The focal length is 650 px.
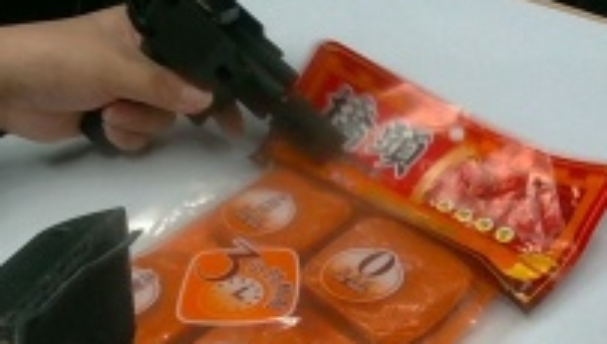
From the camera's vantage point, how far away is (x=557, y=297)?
28.2 cm

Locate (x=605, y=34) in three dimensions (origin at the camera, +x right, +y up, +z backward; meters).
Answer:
(0.224, 0.101, -0.483)

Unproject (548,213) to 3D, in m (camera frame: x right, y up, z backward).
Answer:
(0.115, -0.020, -0.301)

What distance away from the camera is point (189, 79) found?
35.0 centimetres

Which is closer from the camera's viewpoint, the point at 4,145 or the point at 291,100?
the point at 291,100

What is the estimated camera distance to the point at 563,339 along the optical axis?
10.39 inches

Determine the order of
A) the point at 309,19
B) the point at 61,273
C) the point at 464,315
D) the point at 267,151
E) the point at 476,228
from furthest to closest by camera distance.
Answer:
the point at 309,19 > the point at 267,151 > the point at 476,228 > the point at 464,315 > the point at 61,273

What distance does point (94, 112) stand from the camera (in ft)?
1.277

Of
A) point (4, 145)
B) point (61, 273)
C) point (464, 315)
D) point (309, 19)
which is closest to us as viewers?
point (61, 273)

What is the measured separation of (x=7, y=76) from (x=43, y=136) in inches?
1.81

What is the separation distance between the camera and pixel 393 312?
26.5cm

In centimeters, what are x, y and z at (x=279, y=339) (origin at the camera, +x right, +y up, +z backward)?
(-0.9, -6.8, -25.8)

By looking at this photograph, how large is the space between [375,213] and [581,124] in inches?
6.30

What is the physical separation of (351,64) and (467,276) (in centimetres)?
15.4

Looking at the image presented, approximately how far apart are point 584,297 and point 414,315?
0.081 metres

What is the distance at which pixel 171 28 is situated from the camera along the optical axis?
1.085ft

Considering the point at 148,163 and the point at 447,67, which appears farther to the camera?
the point at 447,67

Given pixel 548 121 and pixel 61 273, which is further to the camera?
pixel 548 121

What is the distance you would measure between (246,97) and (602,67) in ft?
0.845

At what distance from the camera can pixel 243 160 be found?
1.299 feet

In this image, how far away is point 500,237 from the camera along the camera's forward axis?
0.298 metres

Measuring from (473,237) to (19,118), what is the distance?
10.46 inches

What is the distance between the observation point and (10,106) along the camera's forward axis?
0.375 metres
